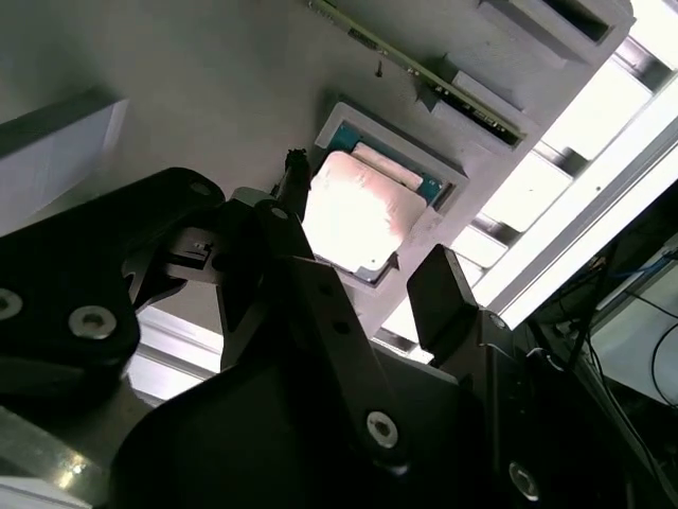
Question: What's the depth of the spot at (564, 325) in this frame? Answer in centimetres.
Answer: 124.7 centimetres

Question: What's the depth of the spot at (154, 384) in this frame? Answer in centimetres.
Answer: 24.9 centimetres

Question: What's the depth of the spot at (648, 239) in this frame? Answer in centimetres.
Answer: 108.2 centimetres

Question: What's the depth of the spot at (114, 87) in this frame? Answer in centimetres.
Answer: 15.3 centimetres

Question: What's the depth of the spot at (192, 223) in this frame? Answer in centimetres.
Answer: 10.1 centimetres

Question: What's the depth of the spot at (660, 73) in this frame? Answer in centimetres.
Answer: 15.3 centimetres

